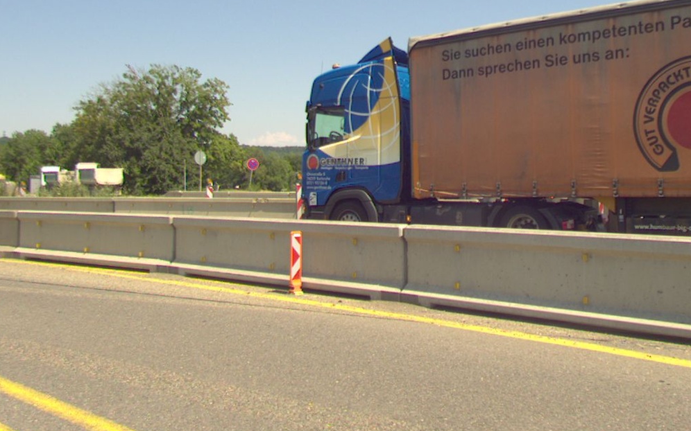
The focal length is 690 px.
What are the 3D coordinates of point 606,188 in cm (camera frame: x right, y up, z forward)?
(399, 40, 1025)

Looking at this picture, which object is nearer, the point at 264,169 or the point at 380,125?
the point at 380,125

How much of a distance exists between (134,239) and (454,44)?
20.0 ft

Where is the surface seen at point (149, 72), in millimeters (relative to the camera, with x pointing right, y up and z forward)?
(-21845, 15812, 79317)

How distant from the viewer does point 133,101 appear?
74591 mm

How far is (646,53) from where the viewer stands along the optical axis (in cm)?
980

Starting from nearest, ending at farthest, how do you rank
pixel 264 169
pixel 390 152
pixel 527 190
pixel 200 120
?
pixel 527 190, pixel 390 152, pixel 264 169, pixel 200 120

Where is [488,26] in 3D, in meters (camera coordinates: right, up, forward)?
(2.45, 3.14, 11.47)

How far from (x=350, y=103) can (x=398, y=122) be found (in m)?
1.23

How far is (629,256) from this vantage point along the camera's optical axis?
553 centimetres

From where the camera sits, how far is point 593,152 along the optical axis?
408 inches

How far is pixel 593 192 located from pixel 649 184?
0.89m

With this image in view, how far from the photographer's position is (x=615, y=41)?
10.1m

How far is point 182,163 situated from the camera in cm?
7856

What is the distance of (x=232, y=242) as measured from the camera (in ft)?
29.7

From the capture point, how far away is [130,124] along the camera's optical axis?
74.5 m

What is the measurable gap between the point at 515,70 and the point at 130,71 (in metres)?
74.3

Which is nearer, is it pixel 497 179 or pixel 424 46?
pixel 497 179

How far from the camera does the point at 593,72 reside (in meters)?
10.3

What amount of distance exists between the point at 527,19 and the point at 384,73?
3.06 metres

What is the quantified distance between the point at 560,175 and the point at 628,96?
159 cm

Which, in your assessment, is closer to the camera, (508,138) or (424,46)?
(508,138)

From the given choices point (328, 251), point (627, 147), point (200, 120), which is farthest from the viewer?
point (200, 120)
